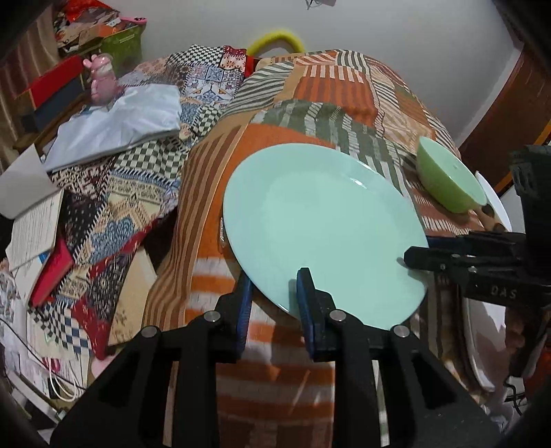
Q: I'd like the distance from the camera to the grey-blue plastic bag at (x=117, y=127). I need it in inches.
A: 13.6 inches
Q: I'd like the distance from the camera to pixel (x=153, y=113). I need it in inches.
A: 15.1 inches
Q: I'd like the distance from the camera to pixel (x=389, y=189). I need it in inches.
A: 7.9 inches
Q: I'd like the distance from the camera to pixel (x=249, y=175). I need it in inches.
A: 6.5 inches
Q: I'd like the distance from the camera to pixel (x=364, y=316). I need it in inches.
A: 4.7 inches
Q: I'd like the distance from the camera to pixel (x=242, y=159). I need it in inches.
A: 7.9 inches
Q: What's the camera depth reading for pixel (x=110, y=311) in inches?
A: 7.6 inches
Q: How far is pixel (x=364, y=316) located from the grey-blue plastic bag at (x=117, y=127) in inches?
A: 21.7 inches
